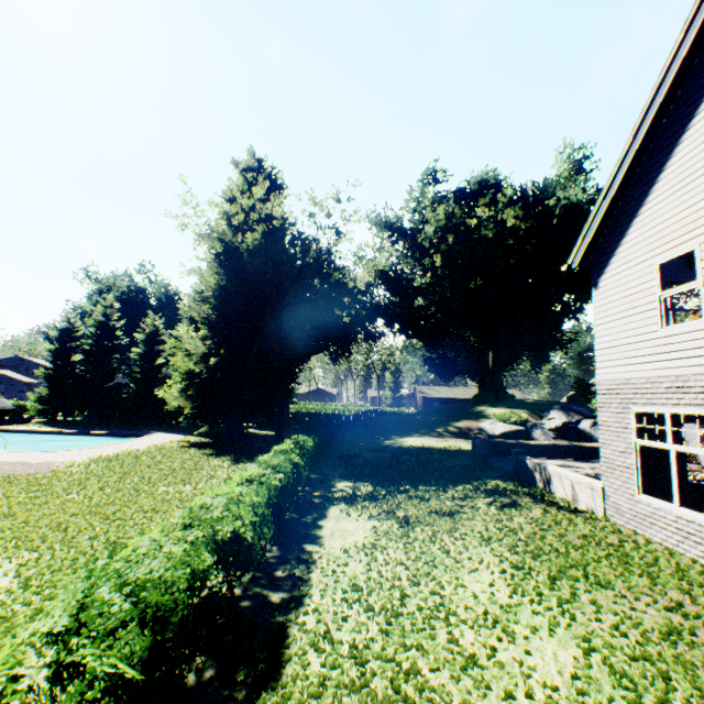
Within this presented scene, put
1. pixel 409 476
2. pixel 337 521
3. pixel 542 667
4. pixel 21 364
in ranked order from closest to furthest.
1. pixel 542 667
2. pixel 337 521
3. pixel 409 476
4. pixel 21 364

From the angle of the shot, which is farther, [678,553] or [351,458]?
[351,458]

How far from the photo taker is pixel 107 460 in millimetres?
18391

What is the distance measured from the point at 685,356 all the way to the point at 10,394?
324ft

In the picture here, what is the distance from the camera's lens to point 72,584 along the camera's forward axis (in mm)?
3879

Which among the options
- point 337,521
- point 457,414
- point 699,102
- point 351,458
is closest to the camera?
point 699,102

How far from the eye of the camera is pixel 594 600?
17.4 feet

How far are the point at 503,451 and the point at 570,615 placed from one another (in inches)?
582

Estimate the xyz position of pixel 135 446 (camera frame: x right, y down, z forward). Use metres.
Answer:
(-14.49, 6.30, 23.59)

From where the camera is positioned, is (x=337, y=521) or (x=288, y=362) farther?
(x=288, y=362)

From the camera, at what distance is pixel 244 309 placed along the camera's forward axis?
27.1 m

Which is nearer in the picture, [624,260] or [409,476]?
[624,260]

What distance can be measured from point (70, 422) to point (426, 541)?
138ft

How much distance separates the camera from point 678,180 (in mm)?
7316

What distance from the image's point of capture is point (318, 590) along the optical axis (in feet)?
21.8

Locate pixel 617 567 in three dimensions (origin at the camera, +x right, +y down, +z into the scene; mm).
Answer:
(4773, 3864, 6324)

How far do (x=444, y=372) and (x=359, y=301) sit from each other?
2041 centimetres

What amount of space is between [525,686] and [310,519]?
24.3 feet

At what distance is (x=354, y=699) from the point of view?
163 inches

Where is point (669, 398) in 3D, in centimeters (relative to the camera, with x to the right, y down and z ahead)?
(661, 97, 733)

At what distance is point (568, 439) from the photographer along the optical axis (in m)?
28.9

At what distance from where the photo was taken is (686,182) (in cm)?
712

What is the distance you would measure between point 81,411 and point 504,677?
49.1 meters
